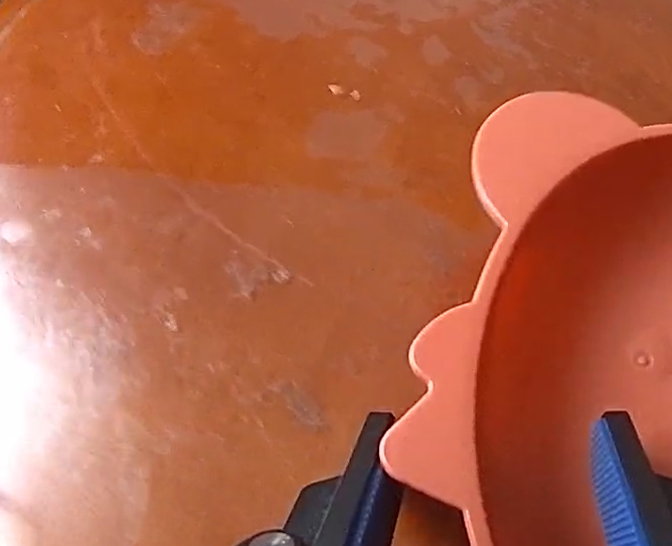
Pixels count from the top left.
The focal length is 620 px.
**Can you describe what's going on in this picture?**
A gripper with black and blue fingers is reaching toward a coral-pink bowl with a wavy, scalloped rim. The bowl sits on a shiny orange-brown surface with scuffs and worn patches. Bright light glares off the surface at the left.

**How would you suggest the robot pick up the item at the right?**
Pinch its rim firmly between the jaws.

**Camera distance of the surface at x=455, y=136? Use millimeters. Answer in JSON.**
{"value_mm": 182}

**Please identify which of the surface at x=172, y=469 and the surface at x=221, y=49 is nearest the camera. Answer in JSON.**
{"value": "surface at x=172, y=469"}

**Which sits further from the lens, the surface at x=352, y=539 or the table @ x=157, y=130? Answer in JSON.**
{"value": "table @ x=157, y=130"}

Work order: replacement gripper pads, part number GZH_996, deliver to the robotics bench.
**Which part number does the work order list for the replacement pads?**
The part number listed is GZH_996.

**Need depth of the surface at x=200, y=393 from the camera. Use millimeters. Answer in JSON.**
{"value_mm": 140}

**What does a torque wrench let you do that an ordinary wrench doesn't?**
It lets you tighten a bolt to a specific, measured torque.

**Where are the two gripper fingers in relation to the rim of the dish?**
One finger is just outside the rim and the other is over the inside of the dish.

